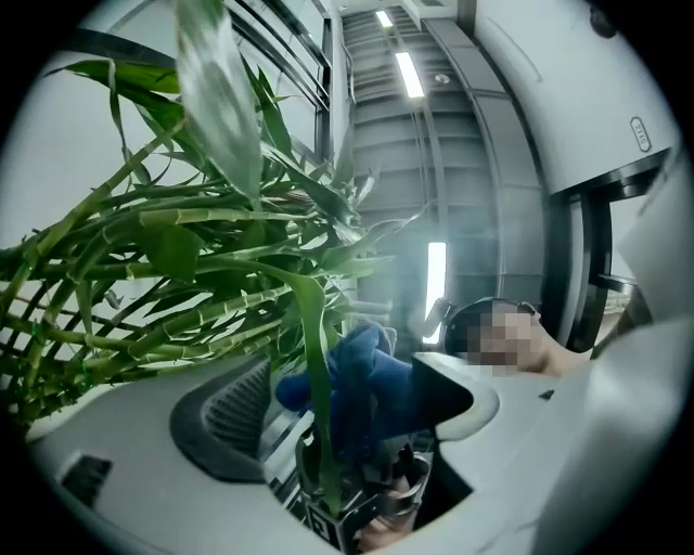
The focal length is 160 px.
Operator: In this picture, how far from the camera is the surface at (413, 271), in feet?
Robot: About 6.9 ft
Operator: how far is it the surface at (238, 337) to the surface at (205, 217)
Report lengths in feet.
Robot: About 0.5 ft
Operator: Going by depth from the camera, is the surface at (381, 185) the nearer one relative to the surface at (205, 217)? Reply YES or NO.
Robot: NO
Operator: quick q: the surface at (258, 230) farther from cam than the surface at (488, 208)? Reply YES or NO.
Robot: NO
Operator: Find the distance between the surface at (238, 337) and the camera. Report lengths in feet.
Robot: About 0.6 ft
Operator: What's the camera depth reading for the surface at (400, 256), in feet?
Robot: About 7.1 ft
